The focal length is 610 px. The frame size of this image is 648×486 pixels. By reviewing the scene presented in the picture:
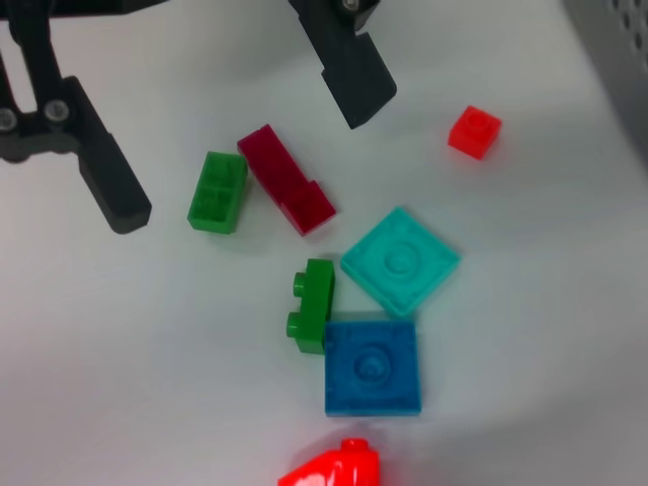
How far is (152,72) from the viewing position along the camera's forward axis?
0.945 feet

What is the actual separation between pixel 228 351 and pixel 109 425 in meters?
0.047

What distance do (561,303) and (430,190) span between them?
0.218 feet

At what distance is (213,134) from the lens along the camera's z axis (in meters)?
0.271

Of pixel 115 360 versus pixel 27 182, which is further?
pixel 27 182

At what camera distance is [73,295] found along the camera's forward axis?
9.49 inches

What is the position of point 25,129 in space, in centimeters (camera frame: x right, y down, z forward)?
(-6.7, -2.6, 13.8)

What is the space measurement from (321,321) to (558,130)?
0.132m

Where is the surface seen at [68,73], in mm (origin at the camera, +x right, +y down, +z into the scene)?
(-123, -81, 292)

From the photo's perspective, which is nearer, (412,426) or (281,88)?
(412,426)

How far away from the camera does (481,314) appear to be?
0.744ft

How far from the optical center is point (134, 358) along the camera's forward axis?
0.748 feet

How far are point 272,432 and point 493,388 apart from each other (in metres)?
0.078

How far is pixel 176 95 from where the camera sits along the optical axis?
281 mm

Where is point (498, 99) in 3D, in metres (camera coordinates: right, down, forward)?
(0.073, -0.064, 0.269)

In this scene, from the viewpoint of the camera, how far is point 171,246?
24.8 cm

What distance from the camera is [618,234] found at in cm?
23.7

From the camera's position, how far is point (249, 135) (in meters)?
0.256

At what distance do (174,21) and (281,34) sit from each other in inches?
2.13

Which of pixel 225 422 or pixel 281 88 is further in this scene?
pixel 281 88

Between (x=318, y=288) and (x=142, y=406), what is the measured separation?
0.247ft
